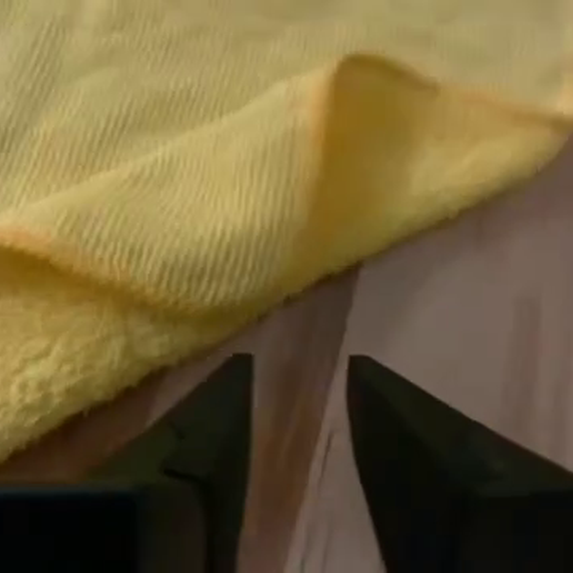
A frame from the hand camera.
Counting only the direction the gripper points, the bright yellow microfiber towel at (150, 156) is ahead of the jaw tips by 39 millimeters.
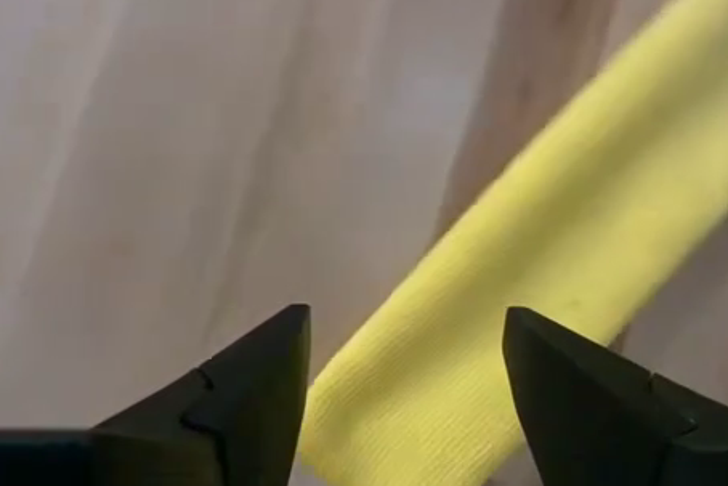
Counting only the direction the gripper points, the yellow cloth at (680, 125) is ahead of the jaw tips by 108 millimeters.
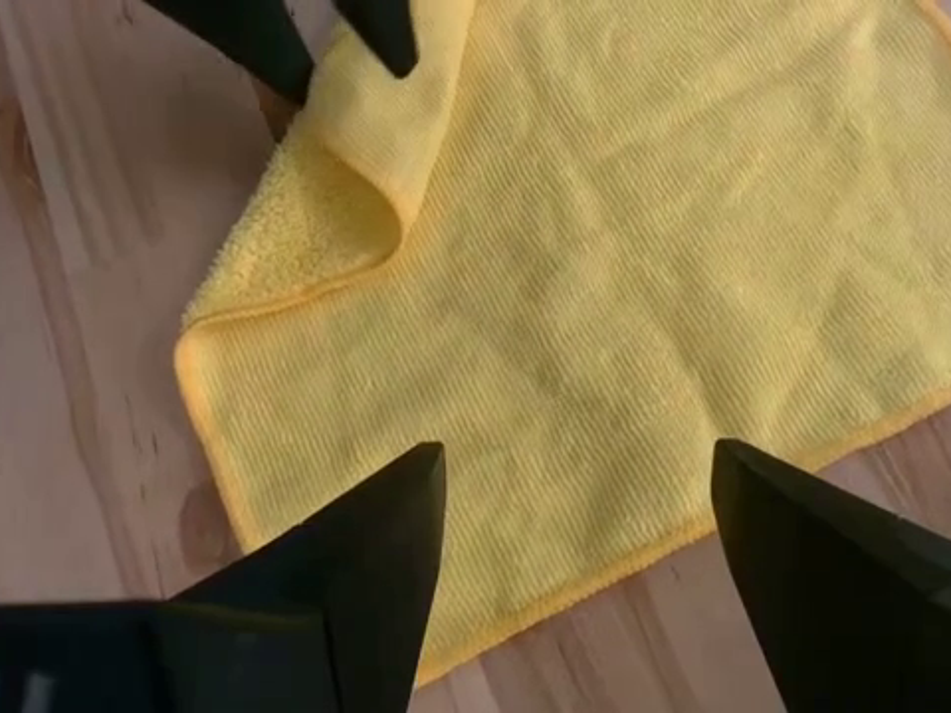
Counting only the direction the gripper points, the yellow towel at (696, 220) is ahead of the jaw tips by 133 millimeters.
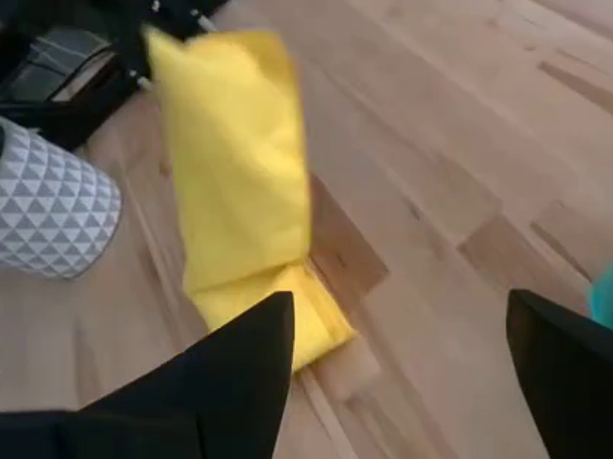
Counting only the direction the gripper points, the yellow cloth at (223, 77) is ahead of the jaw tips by 169 millimeters.
